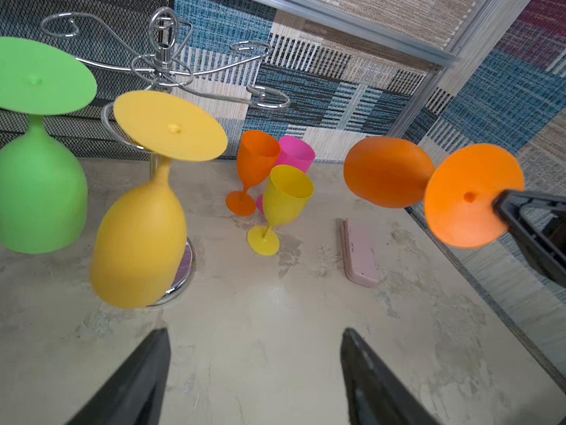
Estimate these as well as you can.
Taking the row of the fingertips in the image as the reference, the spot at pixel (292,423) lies below it.
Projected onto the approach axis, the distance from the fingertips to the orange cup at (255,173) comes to 42.4cm.
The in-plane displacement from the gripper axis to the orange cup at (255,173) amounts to 0.1cm to the right and 11.2cm down.
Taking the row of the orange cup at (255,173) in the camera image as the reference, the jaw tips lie below it.
